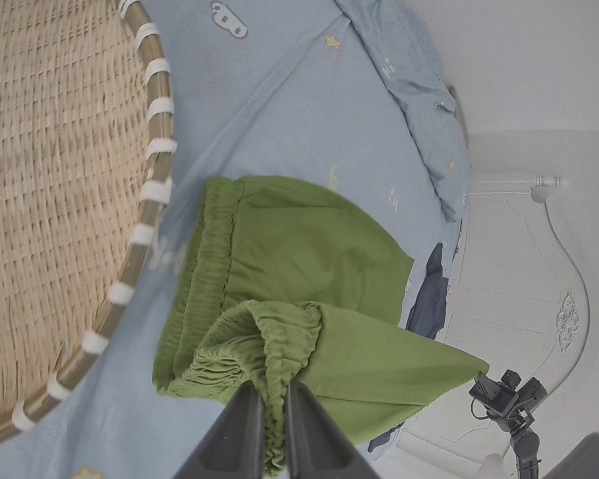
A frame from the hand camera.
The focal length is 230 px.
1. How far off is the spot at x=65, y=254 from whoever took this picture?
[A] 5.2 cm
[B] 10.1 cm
B
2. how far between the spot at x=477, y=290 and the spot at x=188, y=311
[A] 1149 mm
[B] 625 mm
A
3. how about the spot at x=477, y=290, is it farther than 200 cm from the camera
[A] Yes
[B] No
B
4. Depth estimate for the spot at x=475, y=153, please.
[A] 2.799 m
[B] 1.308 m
B
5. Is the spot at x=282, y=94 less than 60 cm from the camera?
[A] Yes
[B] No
A
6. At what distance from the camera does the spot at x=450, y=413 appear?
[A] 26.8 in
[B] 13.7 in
A
